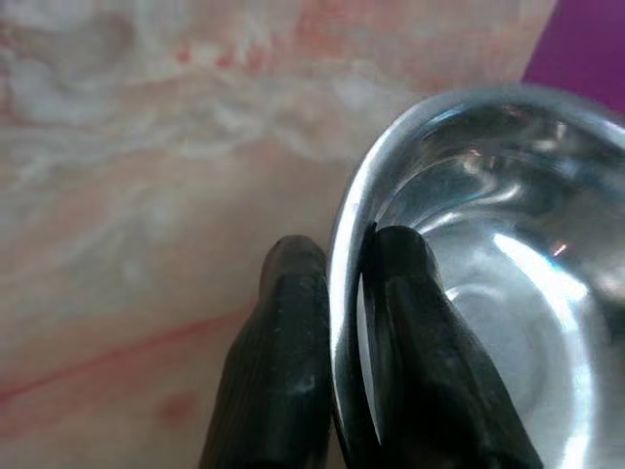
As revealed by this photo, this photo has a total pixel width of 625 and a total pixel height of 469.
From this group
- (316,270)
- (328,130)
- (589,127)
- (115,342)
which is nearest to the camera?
(316,270)

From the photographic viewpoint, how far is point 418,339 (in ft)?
0.20

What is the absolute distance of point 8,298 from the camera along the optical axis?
14.3cm

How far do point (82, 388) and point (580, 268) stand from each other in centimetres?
17.3

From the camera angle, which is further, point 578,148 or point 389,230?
point 578,148

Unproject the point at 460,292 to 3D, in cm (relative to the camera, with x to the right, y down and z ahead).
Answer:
(5.1, 2.1, 13.8)

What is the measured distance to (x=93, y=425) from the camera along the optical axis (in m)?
0.12

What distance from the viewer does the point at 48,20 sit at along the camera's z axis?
0.24 metres

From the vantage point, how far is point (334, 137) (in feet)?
0.67

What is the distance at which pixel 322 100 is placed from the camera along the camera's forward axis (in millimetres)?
219

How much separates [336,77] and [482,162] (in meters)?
0.13

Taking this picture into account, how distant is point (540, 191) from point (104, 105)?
20.5 cm

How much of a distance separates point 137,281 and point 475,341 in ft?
0.42

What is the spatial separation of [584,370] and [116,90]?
244 mm

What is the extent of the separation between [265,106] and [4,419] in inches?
6.70

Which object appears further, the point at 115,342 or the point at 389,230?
the point at 115,342

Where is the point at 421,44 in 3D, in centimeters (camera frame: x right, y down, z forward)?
(7.1, -12.5, 26.0)

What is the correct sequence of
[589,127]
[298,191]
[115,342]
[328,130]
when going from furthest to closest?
[328,130], [298,191], [115,342], [589,127]

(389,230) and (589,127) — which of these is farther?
(589,127)

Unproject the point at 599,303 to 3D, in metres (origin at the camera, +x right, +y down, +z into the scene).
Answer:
(0.096, 0.024, 0.132)

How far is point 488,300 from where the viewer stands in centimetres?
13.9

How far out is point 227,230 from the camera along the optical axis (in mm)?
168

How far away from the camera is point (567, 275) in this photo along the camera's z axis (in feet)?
0.45
